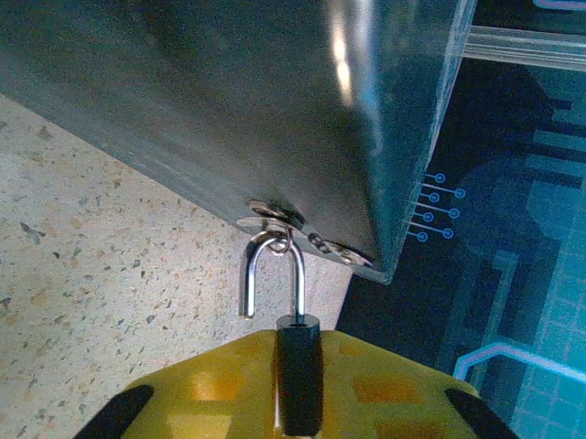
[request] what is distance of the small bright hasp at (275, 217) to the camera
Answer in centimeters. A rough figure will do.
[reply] It's about 9 cm away.
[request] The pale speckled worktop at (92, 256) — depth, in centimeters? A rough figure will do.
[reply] The pale speckled worktop at (92, 256) sits about 10 cm away.
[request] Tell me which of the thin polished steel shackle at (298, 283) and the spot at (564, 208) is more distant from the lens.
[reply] It's the spot at (564, 208).
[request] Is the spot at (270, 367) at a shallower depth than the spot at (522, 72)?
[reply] yes
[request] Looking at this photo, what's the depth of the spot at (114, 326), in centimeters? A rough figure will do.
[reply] About 11 cm from the camera.
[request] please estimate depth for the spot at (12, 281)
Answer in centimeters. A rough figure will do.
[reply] Approximately 8 cm.
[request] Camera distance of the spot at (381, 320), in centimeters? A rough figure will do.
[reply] The camera is 63 cm from the spot at (381, 320).
